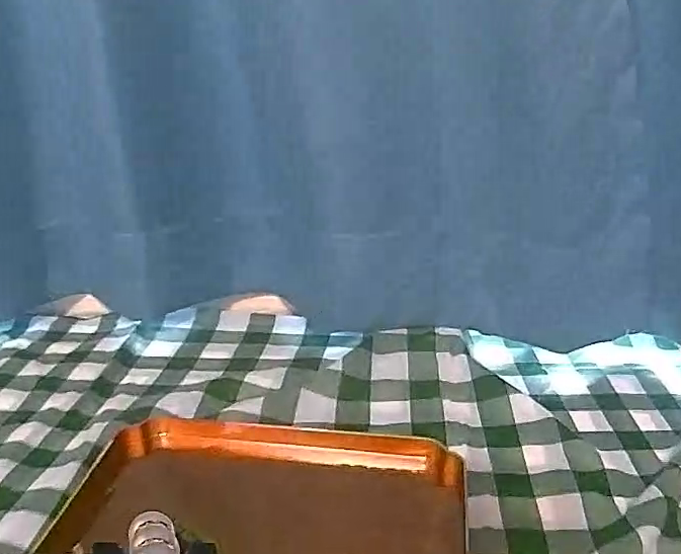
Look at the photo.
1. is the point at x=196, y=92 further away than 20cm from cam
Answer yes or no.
Yes.
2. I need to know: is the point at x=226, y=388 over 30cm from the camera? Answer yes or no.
Yes.
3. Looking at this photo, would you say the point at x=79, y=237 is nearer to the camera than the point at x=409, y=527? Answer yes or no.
No.
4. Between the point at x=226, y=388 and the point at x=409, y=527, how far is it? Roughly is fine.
About 21cm.
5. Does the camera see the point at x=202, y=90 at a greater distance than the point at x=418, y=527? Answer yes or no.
Yes.
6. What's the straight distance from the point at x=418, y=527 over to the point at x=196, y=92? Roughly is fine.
About 43cm.
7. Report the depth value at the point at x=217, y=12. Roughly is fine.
About 55cm.
